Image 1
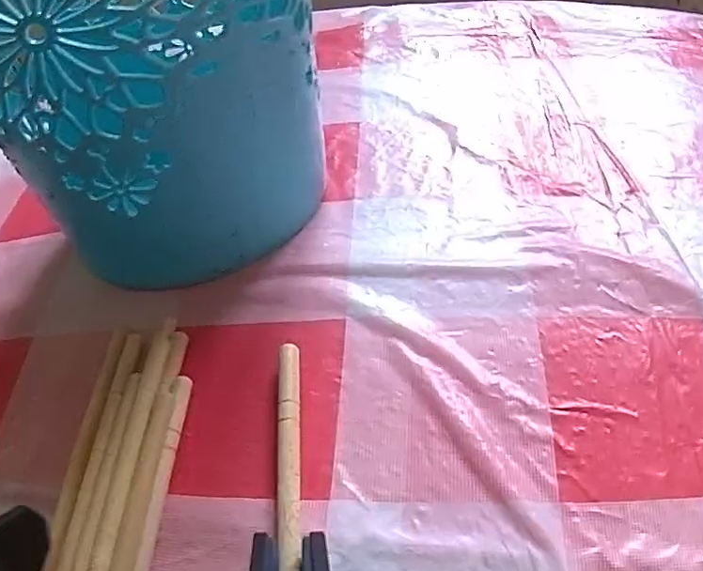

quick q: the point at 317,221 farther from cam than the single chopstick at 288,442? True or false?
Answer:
true
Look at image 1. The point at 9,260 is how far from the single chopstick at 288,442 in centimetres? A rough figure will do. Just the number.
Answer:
16
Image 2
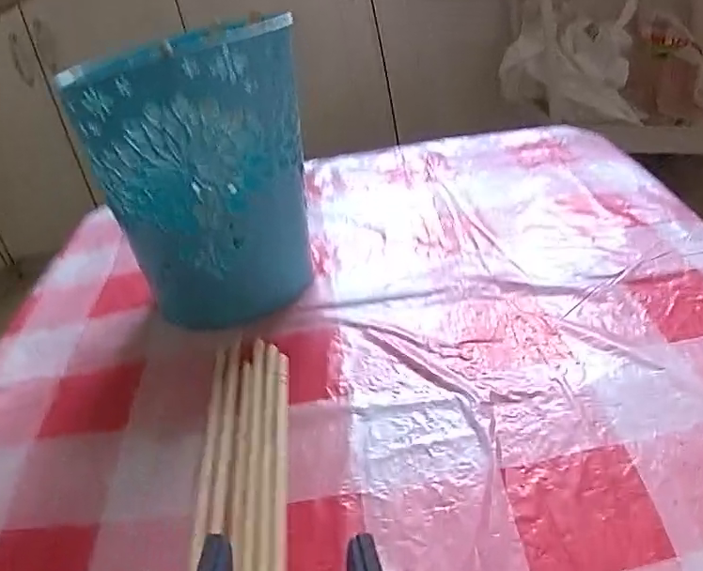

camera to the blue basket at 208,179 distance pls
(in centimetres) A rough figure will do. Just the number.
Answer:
28
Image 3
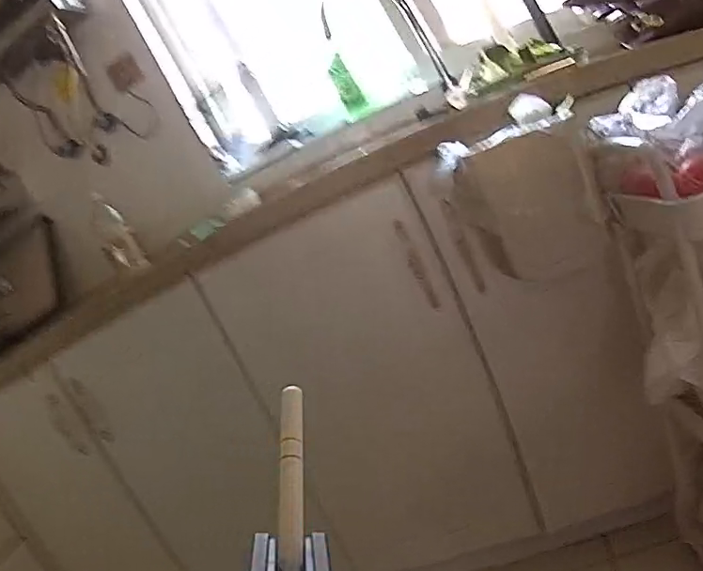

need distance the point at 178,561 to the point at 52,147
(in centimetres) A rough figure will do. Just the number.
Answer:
118
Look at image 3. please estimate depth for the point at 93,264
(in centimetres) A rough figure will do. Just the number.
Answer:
152
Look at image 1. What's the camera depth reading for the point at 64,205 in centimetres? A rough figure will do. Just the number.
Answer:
17
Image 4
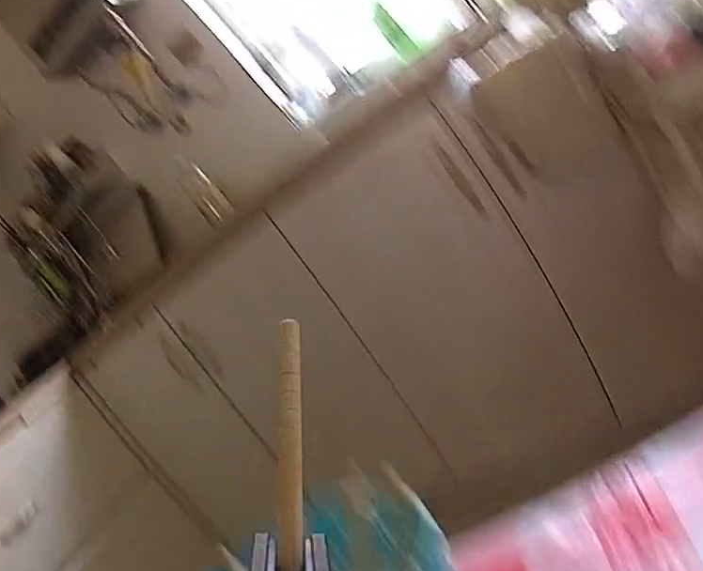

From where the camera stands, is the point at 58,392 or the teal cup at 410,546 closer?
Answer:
teal cup at 410,546
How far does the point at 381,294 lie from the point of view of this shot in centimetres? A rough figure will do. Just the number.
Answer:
107
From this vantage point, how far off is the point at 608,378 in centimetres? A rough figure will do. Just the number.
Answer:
98
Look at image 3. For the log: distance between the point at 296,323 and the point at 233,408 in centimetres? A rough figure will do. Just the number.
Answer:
20
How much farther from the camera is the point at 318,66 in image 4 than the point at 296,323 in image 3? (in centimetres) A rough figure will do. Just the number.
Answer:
63
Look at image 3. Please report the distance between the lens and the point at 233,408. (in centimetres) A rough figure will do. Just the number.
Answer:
98
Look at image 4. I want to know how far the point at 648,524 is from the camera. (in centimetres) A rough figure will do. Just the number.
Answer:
32
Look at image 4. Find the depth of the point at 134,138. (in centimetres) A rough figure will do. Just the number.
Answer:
171
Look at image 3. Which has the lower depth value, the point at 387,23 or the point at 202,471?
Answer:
point at 202,471
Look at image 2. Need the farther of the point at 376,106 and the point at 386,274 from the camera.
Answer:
point at 376,106
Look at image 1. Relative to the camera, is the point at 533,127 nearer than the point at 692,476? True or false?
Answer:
false
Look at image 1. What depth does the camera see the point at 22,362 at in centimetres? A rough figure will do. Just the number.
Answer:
18
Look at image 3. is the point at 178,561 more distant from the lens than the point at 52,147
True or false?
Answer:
false
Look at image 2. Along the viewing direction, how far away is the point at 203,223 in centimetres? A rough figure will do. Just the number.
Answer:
29
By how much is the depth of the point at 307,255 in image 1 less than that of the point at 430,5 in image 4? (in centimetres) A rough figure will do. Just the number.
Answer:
119
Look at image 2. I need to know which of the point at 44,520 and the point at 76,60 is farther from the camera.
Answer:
point at 76,60
